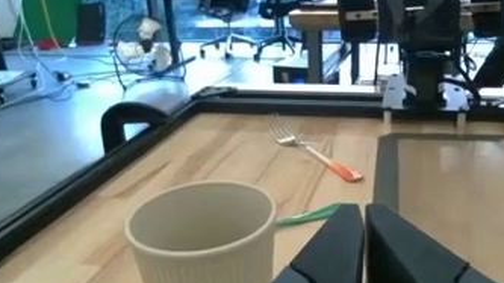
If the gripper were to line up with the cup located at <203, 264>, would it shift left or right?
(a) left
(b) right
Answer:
a
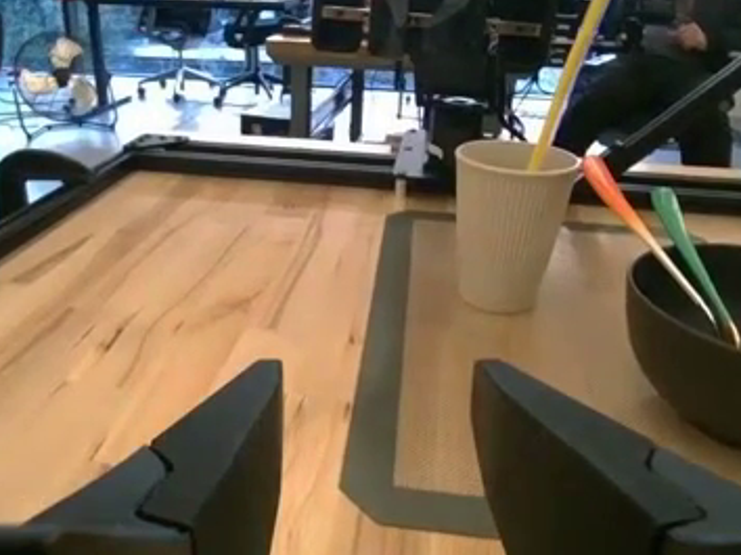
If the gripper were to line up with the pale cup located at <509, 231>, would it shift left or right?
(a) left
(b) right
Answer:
b
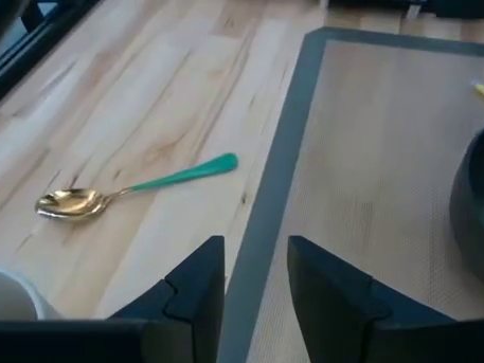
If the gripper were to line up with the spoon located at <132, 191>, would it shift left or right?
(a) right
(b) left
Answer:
b
